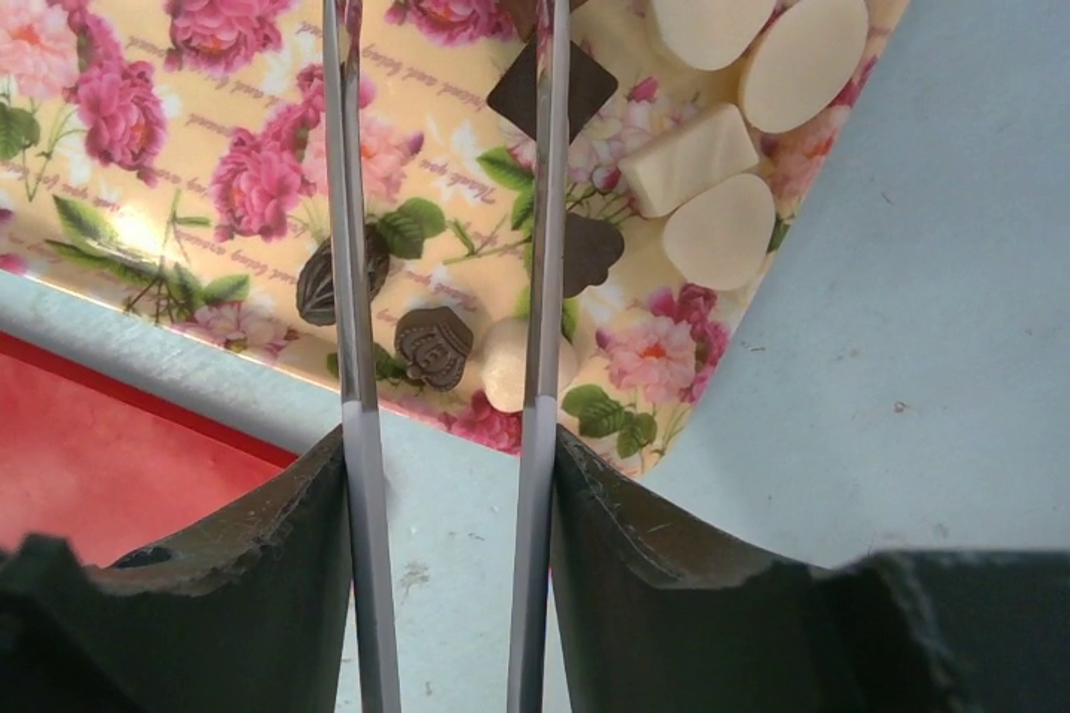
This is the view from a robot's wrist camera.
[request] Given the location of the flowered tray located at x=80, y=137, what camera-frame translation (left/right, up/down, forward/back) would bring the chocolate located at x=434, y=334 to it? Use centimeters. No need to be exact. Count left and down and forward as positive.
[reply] (11, -6, 0)
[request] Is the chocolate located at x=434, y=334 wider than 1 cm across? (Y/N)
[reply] Y
